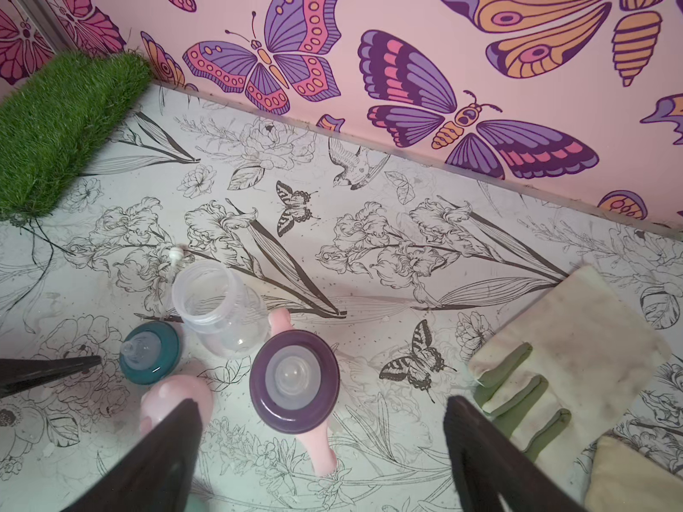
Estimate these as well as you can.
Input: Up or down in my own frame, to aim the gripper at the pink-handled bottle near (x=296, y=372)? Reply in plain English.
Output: In gripper coordinates, the vertical direction toward the pink-handled bottle near (x=296, y=372) is down.
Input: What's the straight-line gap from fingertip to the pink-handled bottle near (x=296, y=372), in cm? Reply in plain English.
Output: The pink-handled bottle near (x=296, y=372) sits 11.4cm from the gripper's fingertips.
